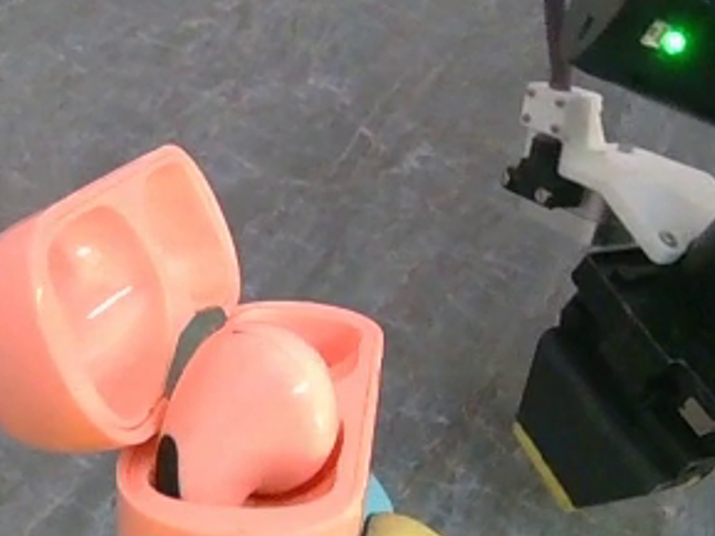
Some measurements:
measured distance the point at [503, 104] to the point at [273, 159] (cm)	14
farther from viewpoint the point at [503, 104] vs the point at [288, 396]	point at [503, 104]
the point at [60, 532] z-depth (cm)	33
